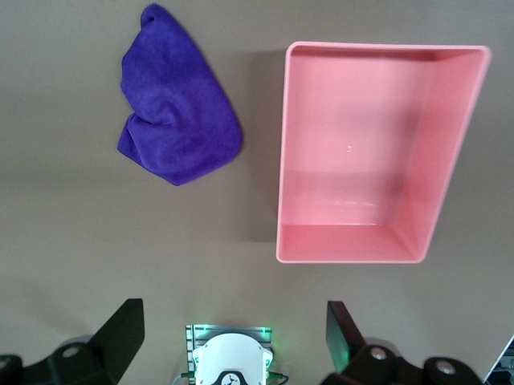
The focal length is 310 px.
width of the purple cloth (centimeters) = 15.1
the pink bin at 377,114 ↔ the purple cloth at 181,134 distance (centimeters) = 31.0
true length of the purple cloth (centimeters) = 21.3
